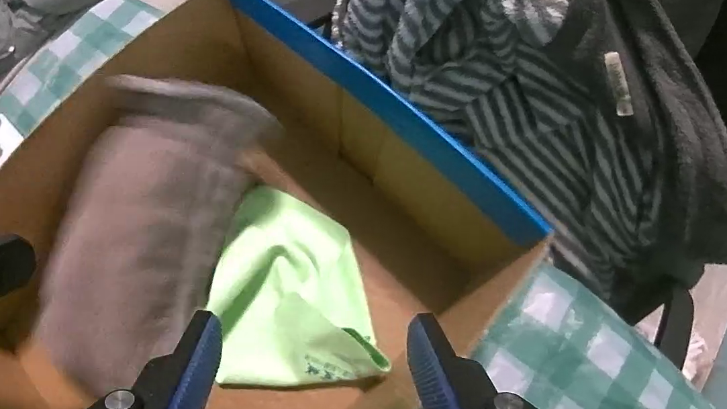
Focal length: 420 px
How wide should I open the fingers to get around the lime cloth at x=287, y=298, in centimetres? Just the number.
9.4

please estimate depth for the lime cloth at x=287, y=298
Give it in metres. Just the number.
0.249

